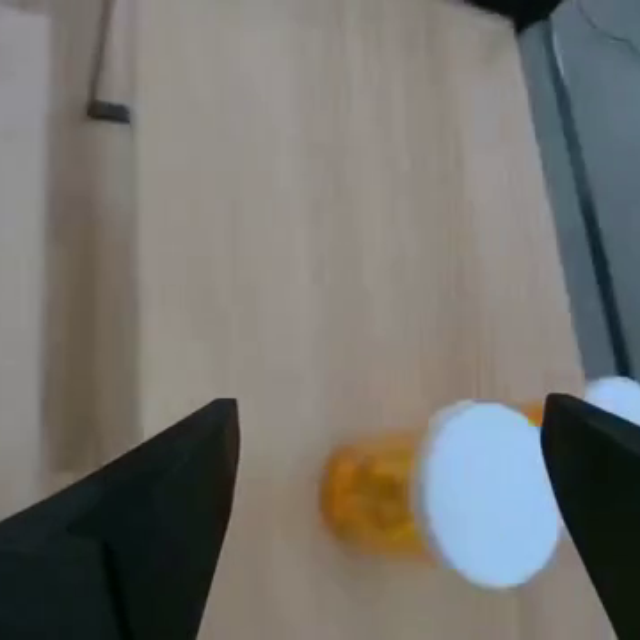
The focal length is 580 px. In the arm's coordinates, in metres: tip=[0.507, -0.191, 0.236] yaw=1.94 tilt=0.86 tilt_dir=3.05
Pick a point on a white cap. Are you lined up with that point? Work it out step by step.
White cap: at (489, 518)
Where the gripper would land if it went straight down: (242, 477)
Error right in the picture ≈ 0.044 m
Error up in the picture ≈ -0.014 m
Picture right, in the arm's axes = (cos(yaw), sin(yaw)) = (cos(1.94), sin(1.94)) = (-0.361, 0.933)
Picture up, in the arm's axes = (-sin(yaw), cos(yaw)) = (-0.933, -0.361)
Move = error right × picture right + error up × picture up = 0.044 × (-0.361, 0.933) + (-0.014) × (-0.933, -0.361) = (-0.003, 0.046) m
Goal = tip + move = (0.507, -0.191) + (-0.003, 0.046) = (0.504, -0.145) m
Length of the move = √((-0.003)² + 0.046²) = 0.046 m
Lined up (within 0.02 m)? 0.046 ≥ 0.02, so no
